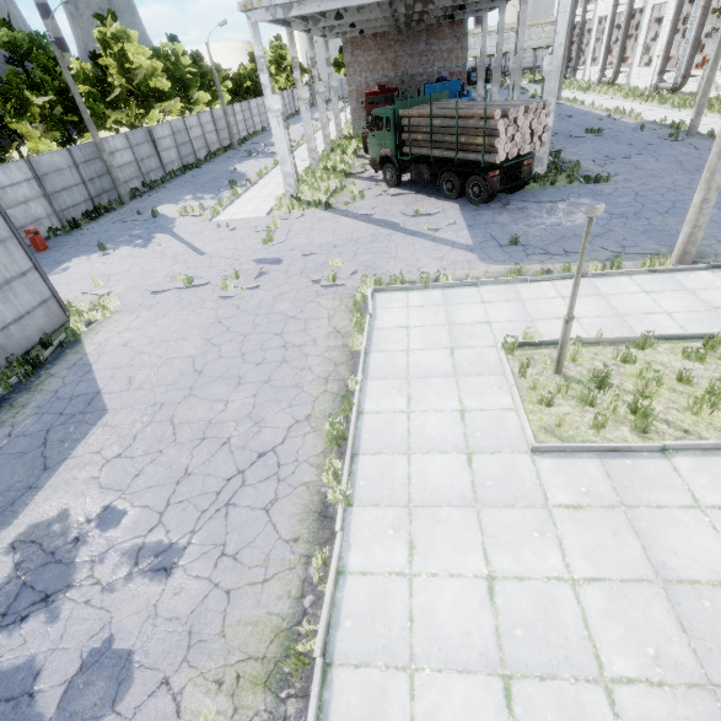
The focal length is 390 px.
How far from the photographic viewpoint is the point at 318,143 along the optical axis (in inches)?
1471

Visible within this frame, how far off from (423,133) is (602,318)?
12.6 m

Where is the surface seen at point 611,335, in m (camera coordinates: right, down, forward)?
(5.42, -0.54, 8.46)

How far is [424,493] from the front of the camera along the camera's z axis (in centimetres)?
619

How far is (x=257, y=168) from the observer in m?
30.3

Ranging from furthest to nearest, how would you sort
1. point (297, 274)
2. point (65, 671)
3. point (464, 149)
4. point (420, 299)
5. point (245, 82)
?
point (245, 82) → point (464, 149) → point (297, 274) → point (420, 299) → point (65, 671)

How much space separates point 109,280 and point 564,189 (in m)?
19.3

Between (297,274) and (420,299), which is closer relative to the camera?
(420,299)

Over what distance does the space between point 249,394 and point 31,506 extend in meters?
4.13

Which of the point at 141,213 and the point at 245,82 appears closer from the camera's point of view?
the point at 141,213

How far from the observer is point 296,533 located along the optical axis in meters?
5.93

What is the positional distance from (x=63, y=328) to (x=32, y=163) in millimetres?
14649

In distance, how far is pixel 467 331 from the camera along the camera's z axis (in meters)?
9.52

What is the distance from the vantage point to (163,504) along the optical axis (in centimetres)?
664

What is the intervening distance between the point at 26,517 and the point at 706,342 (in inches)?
516

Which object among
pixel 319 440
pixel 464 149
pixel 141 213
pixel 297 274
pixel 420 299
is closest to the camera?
pixel 319 440

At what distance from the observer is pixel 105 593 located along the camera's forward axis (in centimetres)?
559

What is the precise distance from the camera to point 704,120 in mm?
24722

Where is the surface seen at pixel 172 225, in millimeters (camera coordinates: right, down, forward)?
(-9764, -7045, 20301)

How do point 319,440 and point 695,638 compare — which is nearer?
point 695,638

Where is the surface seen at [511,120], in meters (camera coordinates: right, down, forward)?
(5.71, -9.06, 14.58)

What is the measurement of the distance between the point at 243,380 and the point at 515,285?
7.73 m

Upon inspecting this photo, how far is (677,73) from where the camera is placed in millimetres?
35016
